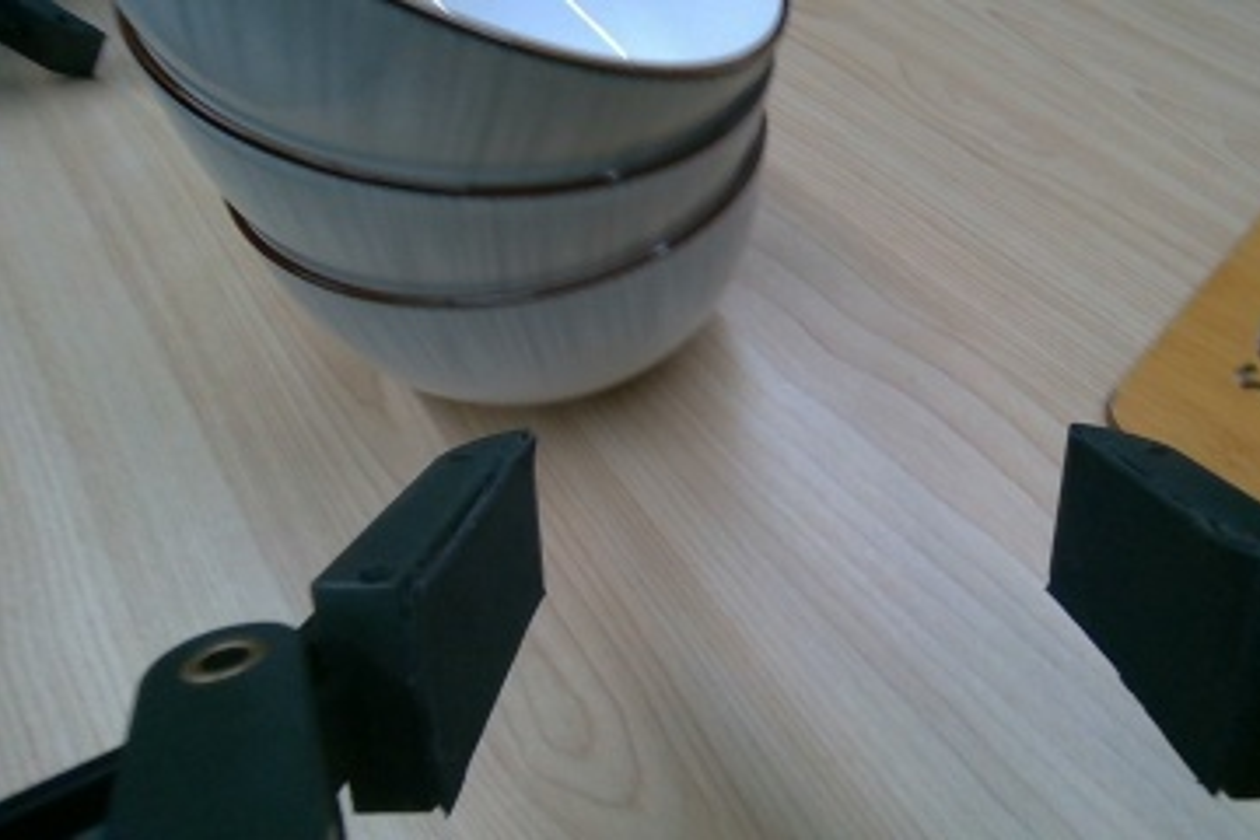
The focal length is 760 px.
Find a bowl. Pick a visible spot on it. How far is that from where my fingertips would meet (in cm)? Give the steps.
Where the fingertips would meet: at (796, 478), depth ≈ 11.2 cm
Bowl: at (414, 96), depth ≈ 10.4 cm
Ahead = object depth - fingertip depth = 10.4 - 11.2 = -0.8 cm
Right of the fingertips ≈ -5.3 cm
Down from the fingertips ≈ -5.3 cm
Distance = √(ahead² + right² + down²) = √((-0.8)² + (-5.3)² + (-5.3)²) = 7.5 cm
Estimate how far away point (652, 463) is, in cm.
19.1
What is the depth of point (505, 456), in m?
0.090
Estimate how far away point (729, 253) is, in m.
0.165
